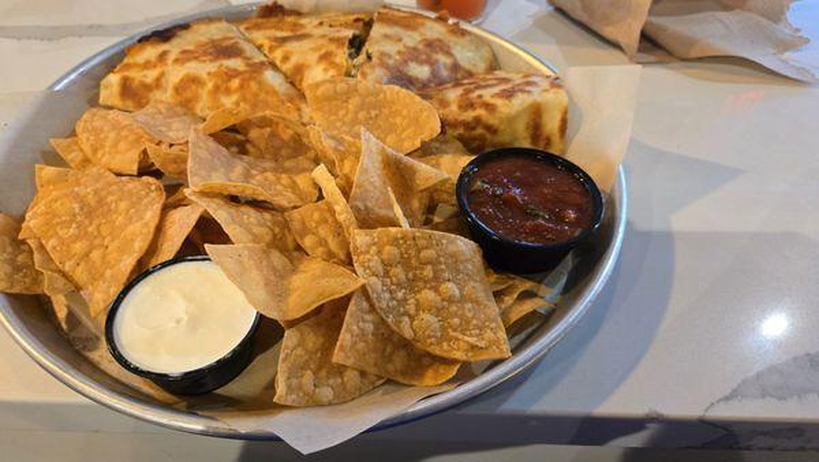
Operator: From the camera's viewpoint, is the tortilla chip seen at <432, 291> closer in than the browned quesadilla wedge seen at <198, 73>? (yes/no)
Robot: Yes
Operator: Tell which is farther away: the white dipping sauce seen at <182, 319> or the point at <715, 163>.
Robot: The point at <715, 163>
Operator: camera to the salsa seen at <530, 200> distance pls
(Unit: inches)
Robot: Around 14.7 inches
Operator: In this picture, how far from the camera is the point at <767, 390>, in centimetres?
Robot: Around 34.4 centimetres
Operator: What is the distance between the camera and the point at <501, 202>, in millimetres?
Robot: Around 372 millimetres
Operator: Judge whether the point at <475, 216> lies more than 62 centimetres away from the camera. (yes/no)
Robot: No
